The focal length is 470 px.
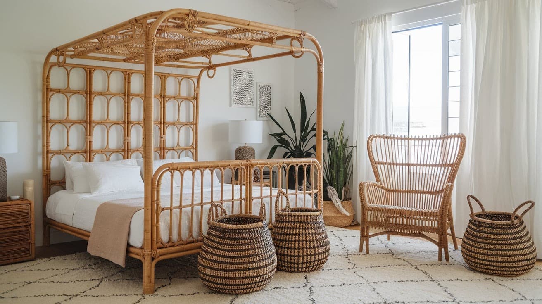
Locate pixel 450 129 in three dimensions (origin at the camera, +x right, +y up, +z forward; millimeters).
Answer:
(1850, 233, 4824)

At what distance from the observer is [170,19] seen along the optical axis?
3.64 meters

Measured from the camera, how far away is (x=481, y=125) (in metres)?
4.25

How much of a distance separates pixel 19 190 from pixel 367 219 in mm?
3100

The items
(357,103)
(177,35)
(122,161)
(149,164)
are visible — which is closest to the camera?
(149,164)

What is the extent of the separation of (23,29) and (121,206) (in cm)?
204

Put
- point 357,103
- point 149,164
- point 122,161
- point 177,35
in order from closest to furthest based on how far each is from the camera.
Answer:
point 149,164
point 177,35
point 122,161
point 357,103

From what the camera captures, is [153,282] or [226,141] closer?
[153,282]

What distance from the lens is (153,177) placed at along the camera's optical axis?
2984 millimetres

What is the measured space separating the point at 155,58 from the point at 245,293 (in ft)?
8.62

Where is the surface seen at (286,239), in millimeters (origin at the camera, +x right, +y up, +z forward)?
(116, -638, 3412)

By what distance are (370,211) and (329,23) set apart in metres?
2.85

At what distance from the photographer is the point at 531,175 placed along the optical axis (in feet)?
12.9

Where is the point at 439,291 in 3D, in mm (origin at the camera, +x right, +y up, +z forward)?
(1113, -920, 3080)

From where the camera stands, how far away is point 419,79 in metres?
5.13

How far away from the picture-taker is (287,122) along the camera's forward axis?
6332 millimetres

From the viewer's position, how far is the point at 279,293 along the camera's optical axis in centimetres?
302

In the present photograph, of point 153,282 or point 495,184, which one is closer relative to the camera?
point 153,282

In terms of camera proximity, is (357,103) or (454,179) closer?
(454,179)

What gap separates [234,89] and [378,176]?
2178 millimetres

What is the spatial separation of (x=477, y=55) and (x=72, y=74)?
149 inches

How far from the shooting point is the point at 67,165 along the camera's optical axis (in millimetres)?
4223

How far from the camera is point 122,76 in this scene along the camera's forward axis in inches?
187
